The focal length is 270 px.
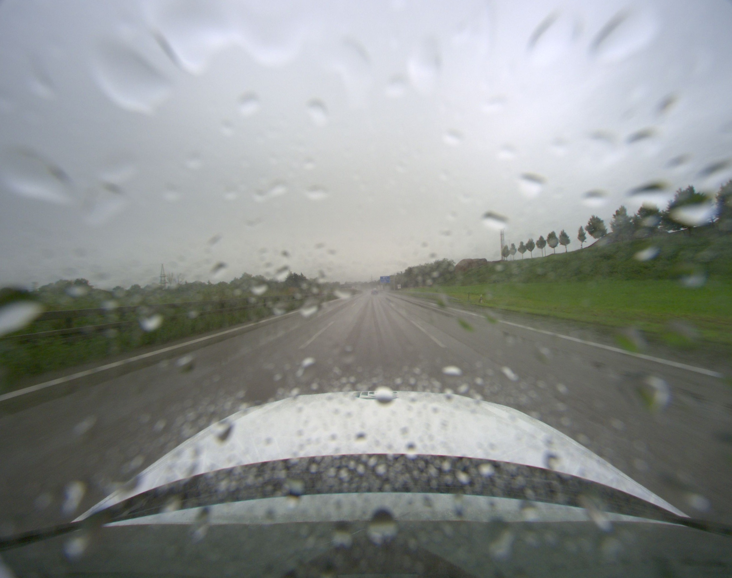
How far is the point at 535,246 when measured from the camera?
71246 millimetres

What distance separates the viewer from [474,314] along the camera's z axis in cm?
1558

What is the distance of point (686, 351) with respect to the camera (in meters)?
5.99

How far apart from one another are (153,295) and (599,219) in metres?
61.1

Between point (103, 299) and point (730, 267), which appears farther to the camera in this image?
point (730, 267)

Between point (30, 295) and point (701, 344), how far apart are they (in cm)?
1662

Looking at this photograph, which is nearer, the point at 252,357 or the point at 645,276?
the point at 252,357

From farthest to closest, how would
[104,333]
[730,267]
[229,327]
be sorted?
1. [730,267]
2. [229,327]
3. [104,333]

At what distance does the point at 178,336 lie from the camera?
9092mm

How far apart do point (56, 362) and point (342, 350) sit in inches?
232

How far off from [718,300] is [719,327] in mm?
6657

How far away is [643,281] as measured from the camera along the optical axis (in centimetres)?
2794

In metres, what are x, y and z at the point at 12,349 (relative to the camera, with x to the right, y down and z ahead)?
(-6.59, 1.13, 5.04)

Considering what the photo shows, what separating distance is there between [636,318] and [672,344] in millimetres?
7081

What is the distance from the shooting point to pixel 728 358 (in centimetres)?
560

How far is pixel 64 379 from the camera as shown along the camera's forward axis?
498 cm

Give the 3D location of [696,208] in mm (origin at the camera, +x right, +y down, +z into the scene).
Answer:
(36838, -8852, 31006)

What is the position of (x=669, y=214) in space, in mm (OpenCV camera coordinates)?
(35754, -8580, 32837)

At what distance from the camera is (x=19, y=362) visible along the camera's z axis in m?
4.99

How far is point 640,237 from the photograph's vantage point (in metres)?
47.0

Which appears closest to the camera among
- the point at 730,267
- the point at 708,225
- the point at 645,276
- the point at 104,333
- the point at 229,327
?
the point at 104,333

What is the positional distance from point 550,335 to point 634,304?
11402 millimetres

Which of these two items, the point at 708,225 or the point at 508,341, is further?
the point at 708,225
